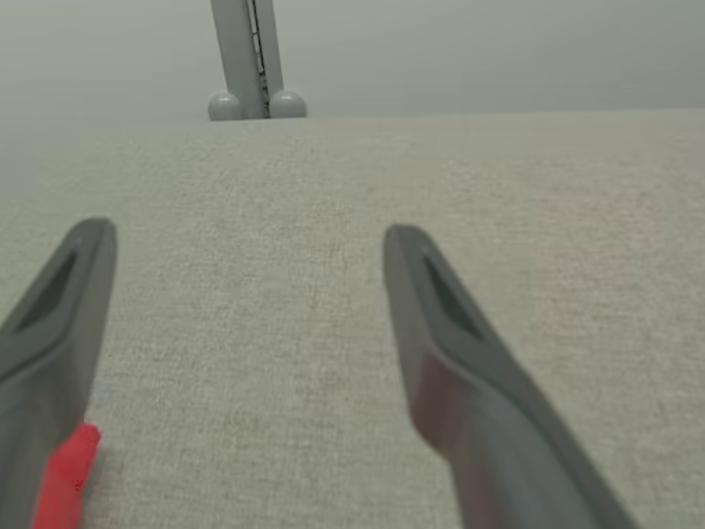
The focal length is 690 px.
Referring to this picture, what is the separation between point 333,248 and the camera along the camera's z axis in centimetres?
30.3

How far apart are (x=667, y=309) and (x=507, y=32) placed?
469 millimetres

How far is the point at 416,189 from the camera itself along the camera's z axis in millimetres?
341

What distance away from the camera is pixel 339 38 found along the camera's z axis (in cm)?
68.9

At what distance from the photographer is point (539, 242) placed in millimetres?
297

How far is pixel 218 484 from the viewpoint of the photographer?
0.699 ft

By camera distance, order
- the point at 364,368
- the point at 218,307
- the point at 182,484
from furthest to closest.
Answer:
1. the point at 218,307
2. the point at 364,368
3. the point at 182,484

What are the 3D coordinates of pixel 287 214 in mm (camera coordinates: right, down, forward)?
(-31, -24, 327)

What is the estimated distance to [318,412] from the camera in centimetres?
23.2

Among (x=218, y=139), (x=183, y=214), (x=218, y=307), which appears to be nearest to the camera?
(x=218, y=307)

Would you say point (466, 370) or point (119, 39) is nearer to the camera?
point (466, 370)

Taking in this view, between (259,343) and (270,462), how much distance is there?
2.03 inches

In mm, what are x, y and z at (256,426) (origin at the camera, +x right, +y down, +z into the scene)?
(-32, 53, 229)

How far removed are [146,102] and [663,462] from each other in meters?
0.68

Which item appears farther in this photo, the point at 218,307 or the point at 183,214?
the point at 183,214

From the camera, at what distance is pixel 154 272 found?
29.5 centimetres

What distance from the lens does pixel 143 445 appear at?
225mm

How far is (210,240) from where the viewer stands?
314mm

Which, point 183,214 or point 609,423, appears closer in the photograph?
point 609,423

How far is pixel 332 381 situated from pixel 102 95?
632 mm

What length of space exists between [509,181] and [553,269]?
0.07m

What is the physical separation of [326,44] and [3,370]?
0.66 metres

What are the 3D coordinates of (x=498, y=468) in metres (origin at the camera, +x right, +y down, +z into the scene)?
(0.015, 0.021, 0.075)
